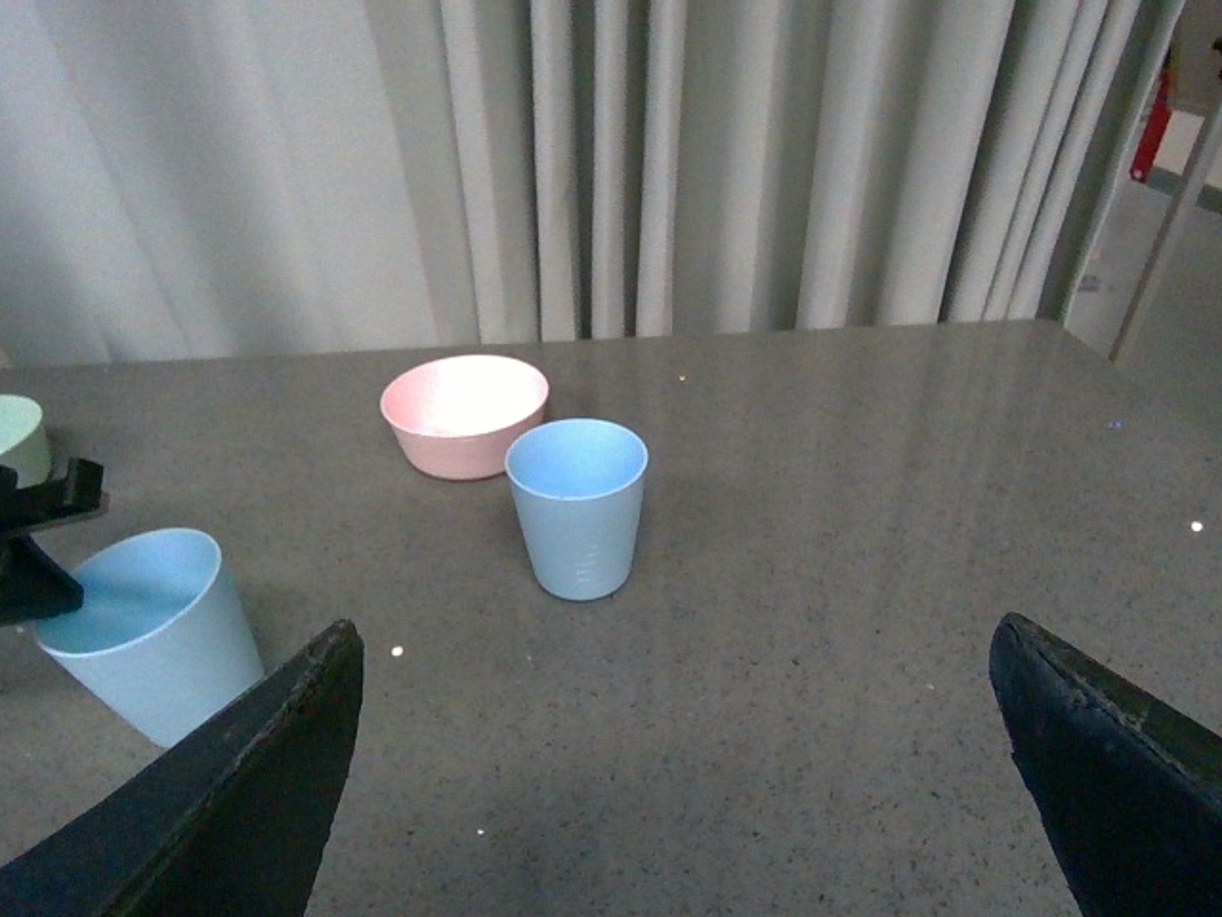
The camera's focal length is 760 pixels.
Prompt: Give three numbers, x, y, z, in inches: the position of the blue cup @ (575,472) relative to the camera, with axes x right, y down, z forward.
Response: -0.8, 0.1, 17.7

